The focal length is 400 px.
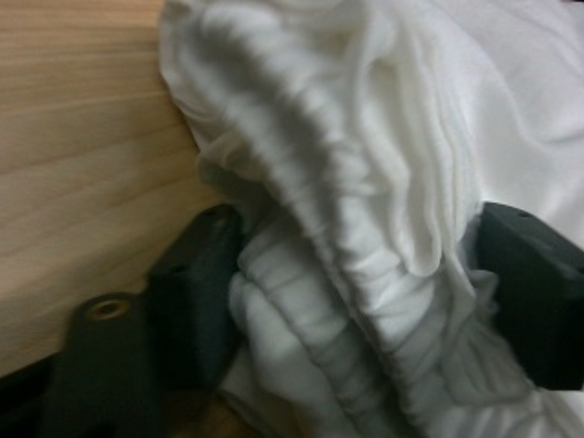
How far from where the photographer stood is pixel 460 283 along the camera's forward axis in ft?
0.260

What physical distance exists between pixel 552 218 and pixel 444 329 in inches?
2.57

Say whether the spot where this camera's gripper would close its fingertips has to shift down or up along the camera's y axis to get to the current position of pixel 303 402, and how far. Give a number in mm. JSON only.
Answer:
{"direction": "down", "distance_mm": 28}

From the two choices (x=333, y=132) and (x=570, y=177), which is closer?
(x=333, y=132)

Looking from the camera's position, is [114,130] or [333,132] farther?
[114,130]

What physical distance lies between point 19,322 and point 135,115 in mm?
57

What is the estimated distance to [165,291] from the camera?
0.068 metres

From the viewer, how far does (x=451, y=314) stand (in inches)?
3.11

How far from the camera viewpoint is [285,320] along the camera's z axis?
0.262 feet

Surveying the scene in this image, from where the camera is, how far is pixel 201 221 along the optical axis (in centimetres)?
8.6

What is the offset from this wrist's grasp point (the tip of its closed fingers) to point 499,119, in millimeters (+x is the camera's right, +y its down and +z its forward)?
(43, -38, 2)

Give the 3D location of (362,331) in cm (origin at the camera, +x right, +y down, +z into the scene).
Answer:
(1.4, 2.3, 7.9)

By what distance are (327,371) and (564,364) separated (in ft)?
0.141

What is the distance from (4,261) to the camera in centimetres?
8.5

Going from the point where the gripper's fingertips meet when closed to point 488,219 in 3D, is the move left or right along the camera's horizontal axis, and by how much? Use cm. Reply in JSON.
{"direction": "right", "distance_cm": 2.5}

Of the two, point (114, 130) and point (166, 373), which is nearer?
point (166, 373)

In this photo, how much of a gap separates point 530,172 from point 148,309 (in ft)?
0.368

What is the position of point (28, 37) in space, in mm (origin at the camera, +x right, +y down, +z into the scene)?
(-66, -46, 104)

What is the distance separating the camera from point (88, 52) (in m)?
0.111

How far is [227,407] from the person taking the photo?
83 millimetres

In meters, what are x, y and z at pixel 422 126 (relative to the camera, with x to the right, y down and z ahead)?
(0.027, -0.019, 0.080)

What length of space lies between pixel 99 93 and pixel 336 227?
0.075 metres

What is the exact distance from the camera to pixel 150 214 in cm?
10.3

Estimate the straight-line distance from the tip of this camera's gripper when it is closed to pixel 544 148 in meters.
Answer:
0.070
